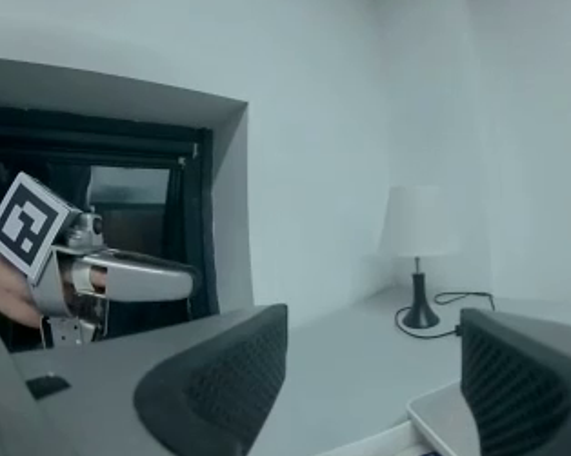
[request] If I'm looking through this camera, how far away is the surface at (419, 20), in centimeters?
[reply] 81.2
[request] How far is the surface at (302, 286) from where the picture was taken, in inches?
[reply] 31.3
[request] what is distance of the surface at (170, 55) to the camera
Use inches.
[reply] 22.6
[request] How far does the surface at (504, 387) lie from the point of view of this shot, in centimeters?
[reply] 4.8
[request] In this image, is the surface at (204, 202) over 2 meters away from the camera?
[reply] Nope
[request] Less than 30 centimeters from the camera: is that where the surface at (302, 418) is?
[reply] Nope
